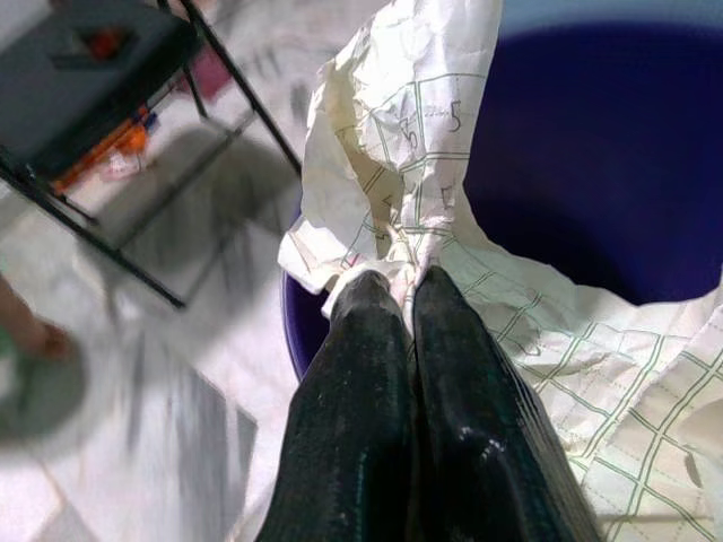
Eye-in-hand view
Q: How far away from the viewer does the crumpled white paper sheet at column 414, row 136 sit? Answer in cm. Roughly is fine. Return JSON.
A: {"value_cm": 10}
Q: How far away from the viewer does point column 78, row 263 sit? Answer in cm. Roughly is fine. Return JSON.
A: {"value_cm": 112}
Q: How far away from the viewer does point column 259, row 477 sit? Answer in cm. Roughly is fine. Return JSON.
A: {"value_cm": 77}
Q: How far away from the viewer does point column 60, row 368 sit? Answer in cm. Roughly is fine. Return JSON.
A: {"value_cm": 99}
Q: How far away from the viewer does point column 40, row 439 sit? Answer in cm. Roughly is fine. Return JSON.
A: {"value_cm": 92}
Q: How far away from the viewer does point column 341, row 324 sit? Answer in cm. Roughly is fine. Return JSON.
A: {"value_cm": 7}
